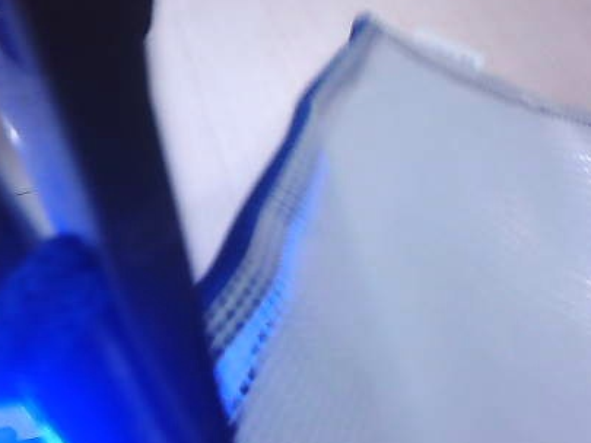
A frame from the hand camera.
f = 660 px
the spot at (453,101) depth beyond the spot at (536,392): 78 mm
Distance (the spot at (536,392), the spot at (407,128)): 141 mm
further back: the spot at (356,383) or the spot at (536,86): the spot at (536,86)
camera-to-spot at (498,429) distance: 268 mm
the spot at (407,128) camera range: 344 mm
